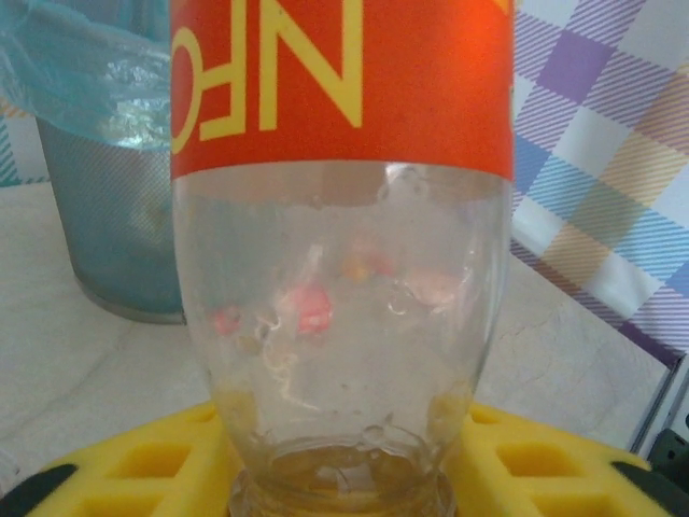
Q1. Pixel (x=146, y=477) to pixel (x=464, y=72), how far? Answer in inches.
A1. 3.1

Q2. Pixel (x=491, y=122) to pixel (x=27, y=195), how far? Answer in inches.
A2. 25.0

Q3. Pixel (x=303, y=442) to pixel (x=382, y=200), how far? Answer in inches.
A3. 1.5

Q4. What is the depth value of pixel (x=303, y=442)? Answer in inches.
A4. 2.6

